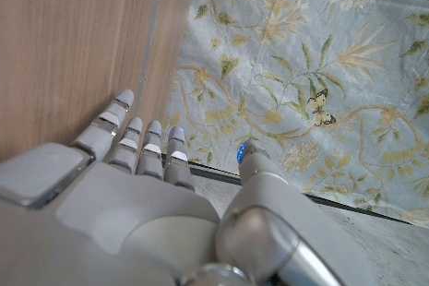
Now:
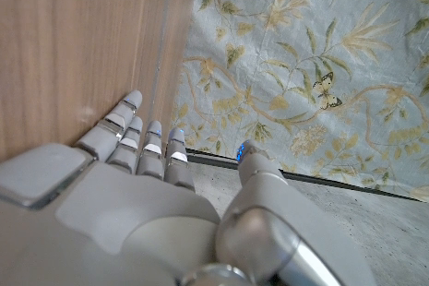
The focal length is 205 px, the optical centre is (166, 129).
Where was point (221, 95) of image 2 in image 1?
[215, 106]
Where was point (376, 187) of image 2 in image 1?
[368, 208]
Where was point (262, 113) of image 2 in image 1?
[255, 127]
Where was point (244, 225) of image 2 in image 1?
on the gripper
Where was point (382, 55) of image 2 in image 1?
[377, 75]
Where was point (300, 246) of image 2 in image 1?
on the gripper
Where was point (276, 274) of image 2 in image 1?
on the gripper
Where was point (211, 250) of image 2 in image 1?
on the gripper
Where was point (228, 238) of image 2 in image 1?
on the gripper
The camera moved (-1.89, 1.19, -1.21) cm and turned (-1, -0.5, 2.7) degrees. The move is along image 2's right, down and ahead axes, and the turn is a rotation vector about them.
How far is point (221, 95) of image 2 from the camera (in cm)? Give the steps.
In image 1: (215, 106)
Lens distortion: small
With the camera's turn undone = (215, 106) rotated by (1, 0.5, -2.7) degrees = (216, 100)
Shift in x = 216 - 221 = -5 px, too small to triangulate
Depth ~ 54.3 cm
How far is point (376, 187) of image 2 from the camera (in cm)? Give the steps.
In image 1: (368, 208)
Lens distortion: small, but non-square pixels can throw off triangulation
Depth ~ 52.8 cm
